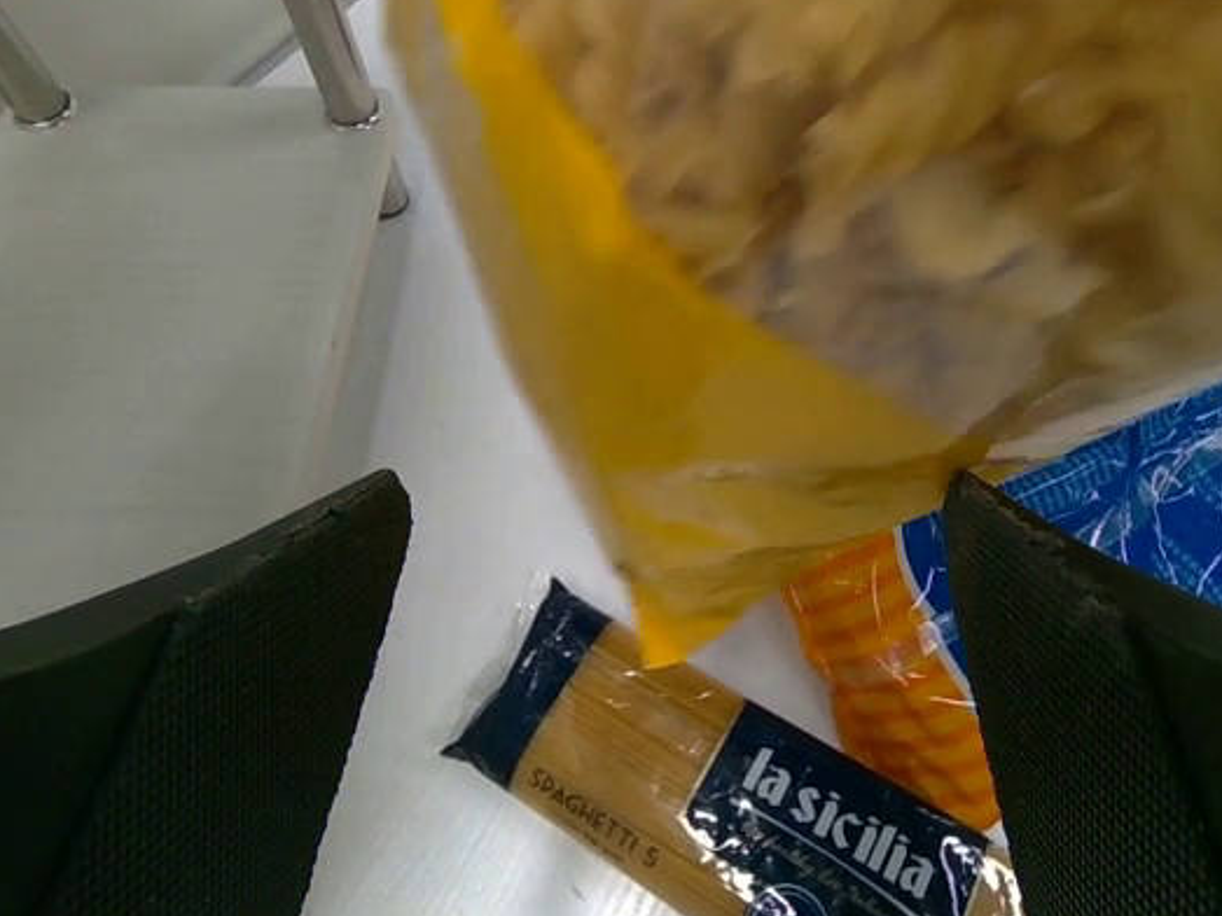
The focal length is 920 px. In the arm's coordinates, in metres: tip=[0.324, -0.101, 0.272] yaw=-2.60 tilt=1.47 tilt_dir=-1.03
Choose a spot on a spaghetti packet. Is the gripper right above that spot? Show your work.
Spaghetti packet: at (760, 833)
Going straight down, the gripper lands at: (689, 776)
Gap right in the image ≈ 0.026 m
Gap up in the image ≈ -0.019 m
Image right, in the arm's axes = (cos(yaw), sin(yaw)) = (cos(-2.60), sin(-2.60)) = (-0.857, -0.516)
Image up, in the arm's axes = (-sin(yaw), cos(yaw)) = (0.516, -0.857)
Move = gap right × image right + gap up × image up = 0.026 × (-0.857, -0.516) + (-0.019) × (0.516, -0.857) = (-0.032, 0.003) m
New position = tip + move = (0.324, -0.101) + (-0.032, 0.003) = (0.292, -0.098) m
Length of the move = √((-0.032)² + 0.003²) = 0.032 m
Lined up (within 0.02 m)? 0.032 ≥ 0.02, so no
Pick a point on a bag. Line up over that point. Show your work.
Bag: at (1045, 220)
Going straight down, the gripper lands at: (689, 776)
Gap right in the image ≈ 0.049 m
Gap up in the image ≈ 0.015 m
Image right, in the arm's axes = (cos(yaw), sin(yaw)) = (cos(-2.60), sin(-2.60)) = (-0.857, -0.516)
Image up, in the arm's axes = (-sin(yaw), cos(yaw)) = (0.516, -0.857)
Move = gap right × image right + gap up × image up = 0.049 × (-0.857, -0.516) + 0.015 × (0.516, -0.857) = (-0.034, -0.038) m
New position = tip + move = (0.324, -0.101) + (-0.034, -0.038) = (0.290, -0.139) m
Length of the move = √((-0.034)² + (-0.038)²) = 0.051 m
Lined up before moving (within 0.02 m)? 0.051 ≥ 0.02, so no
